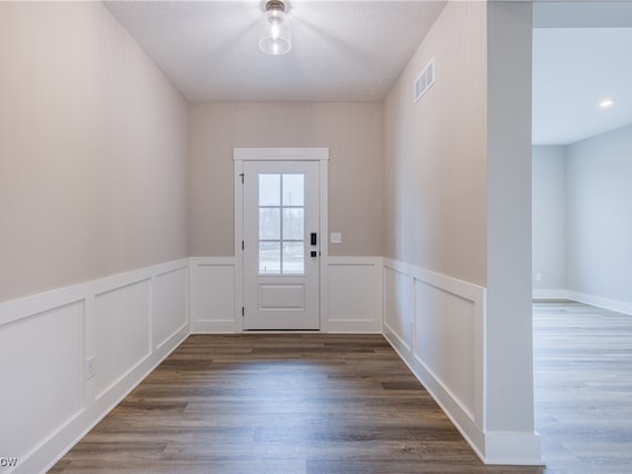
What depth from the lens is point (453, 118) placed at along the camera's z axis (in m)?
2.03

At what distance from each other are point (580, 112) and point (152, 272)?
516 cm

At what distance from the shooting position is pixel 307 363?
2905 millimetres

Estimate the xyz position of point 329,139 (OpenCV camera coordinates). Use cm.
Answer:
(16, -110, 381)

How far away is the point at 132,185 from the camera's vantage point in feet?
8.03

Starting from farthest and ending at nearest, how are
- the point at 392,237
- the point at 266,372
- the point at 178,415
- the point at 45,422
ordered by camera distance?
the point at 392,237, the point at 266,372, the point at 178,415, the point at 45,422

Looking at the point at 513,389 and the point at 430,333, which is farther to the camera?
the point at 430,333

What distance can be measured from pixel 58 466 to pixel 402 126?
330cm

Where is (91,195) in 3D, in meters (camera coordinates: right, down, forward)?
(-1.31, -0.24, 1.94)

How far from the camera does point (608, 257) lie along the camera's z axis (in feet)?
16.4

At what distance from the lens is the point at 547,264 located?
574cm

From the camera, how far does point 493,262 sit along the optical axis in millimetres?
1661

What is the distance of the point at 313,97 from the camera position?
11.9ft

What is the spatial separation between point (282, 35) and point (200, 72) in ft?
3.76

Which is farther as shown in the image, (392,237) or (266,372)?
(392,237)

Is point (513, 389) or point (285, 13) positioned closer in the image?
point (513, 389)

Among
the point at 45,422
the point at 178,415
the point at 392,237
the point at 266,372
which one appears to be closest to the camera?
the point at 45,422

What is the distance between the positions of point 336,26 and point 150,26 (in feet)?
4.25

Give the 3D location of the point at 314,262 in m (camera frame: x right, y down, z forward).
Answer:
(-0.02, 0.29, 3.84)

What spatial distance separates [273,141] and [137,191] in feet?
5.58

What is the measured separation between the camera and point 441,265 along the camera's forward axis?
2231 mm

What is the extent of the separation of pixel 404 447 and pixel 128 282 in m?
2.04

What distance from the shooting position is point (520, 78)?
1656 mm
